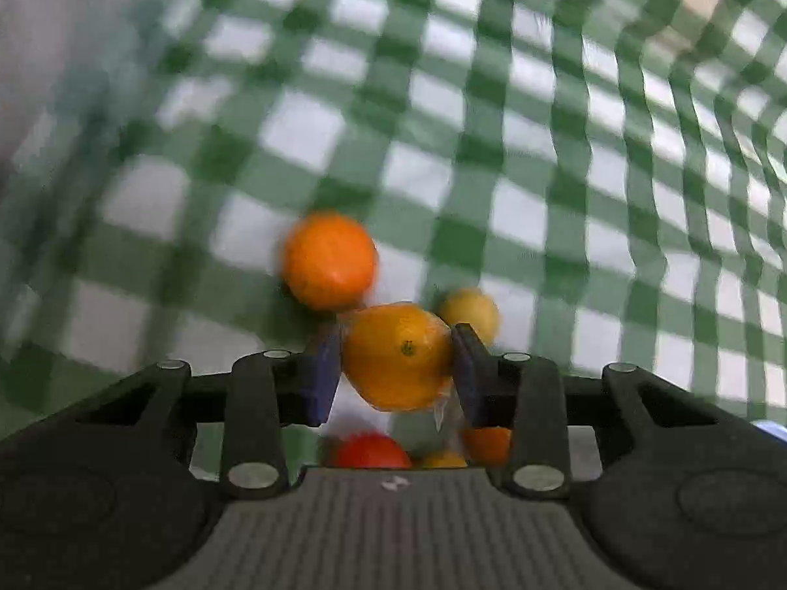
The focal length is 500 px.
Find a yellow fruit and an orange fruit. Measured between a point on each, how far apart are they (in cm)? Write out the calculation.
Yellow fruit: pixel (471, 306), depth ≈ 24.7 cm
Orange fruit: pixel (330, 253), depth ≈ 22.4 cm
Offset in the image plane ≈ 7.4 cm
Depth offset = 24.7 − 22.4 = 2.3 cm
Distance = √(offset in the image plane² + depth offset²) = √(7.4² + 2.3²) = 7.7 cm
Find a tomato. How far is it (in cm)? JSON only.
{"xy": [370, 448], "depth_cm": 19.7}
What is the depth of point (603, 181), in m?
0.324
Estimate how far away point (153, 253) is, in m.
0.226
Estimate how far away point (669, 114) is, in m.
0.372
